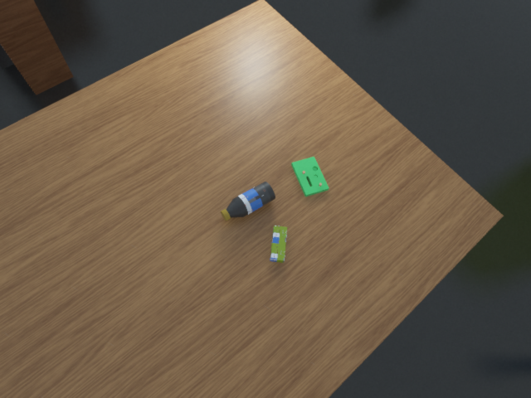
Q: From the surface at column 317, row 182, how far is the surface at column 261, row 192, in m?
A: 0.182m
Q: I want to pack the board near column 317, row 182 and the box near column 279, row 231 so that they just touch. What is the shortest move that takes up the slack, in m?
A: 0.117m
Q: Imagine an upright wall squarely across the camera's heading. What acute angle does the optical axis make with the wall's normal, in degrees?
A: 65°
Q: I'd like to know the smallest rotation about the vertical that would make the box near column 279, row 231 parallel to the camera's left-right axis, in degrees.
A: 84°
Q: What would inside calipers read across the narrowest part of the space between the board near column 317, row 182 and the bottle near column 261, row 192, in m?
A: 0.093m
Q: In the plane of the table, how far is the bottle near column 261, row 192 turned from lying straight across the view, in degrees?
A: 33°
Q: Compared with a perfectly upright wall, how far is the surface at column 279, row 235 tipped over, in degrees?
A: 90°
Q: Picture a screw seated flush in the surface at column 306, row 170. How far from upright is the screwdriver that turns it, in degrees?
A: 3°
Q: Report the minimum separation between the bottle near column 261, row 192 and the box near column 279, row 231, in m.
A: 0.063m
